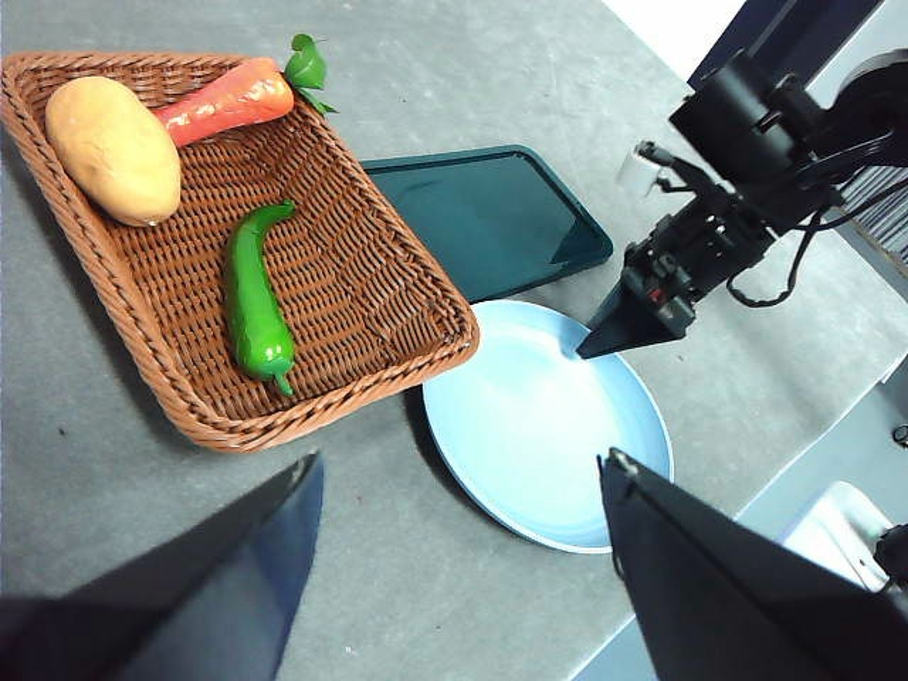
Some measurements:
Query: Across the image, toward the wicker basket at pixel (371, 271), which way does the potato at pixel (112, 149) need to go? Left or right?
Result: Right
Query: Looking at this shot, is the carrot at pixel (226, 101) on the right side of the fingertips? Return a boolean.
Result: False
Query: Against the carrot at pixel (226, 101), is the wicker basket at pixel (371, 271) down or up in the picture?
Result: Down
